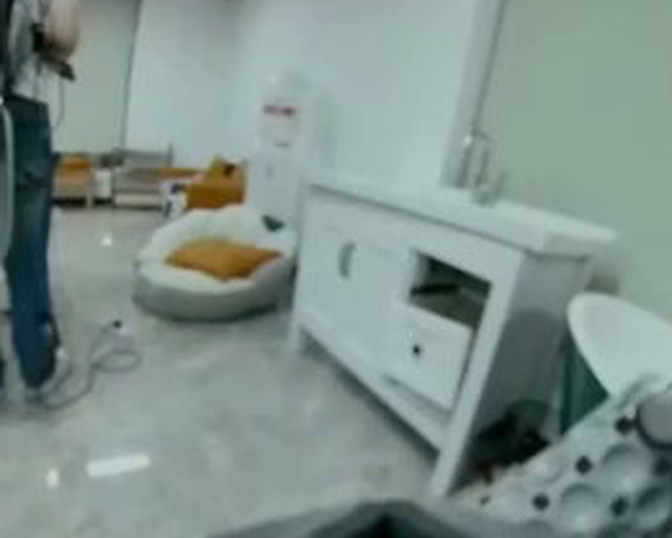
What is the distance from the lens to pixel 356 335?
1311mm

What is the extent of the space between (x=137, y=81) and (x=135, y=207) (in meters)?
1.51

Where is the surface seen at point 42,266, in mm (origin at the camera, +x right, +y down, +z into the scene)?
(-932, -26, 1105)

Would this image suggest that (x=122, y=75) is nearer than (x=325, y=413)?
No

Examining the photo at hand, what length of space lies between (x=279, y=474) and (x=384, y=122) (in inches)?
65.05

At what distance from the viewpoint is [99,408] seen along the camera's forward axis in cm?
116.0

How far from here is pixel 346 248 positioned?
52.82 inches

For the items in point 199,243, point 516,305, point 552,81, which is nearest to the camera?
point 516,305

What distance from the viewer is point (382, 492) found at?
981 millimetres

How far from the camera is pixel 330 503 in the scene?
934 mm

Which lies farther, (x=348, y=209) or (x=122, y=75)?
(x=122, y=75)

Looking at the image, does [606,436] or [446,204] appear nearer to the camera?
[606,436]

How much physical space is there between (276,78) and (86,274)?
5.577ft

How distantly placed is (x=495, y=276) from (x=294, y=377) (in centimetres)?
96.6

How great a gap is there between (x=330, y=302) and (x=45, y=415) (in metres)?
1.05

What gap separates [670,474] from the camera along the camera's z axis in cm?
13.4

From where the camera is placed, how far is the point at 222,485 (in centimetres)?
94.5

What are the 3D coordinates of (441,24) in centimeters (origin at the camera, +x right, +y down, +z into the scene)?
(44.6, -110.9, 157.5)

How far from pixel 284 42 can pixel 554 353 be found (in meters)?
3.01

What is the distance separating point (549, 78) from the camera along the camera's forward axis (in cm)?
129.1

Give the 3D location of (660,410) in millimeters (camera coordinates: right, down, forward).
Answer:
(146, 62, 133)

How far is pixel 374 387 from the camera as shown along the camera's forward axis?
1231 mm

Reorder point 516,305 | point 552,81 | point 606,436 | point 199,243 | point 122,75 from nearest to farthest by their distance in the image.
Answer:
1. point 606,436
2. point 516,305
3. point 552,81
4. point 199,243
5. point 122,75
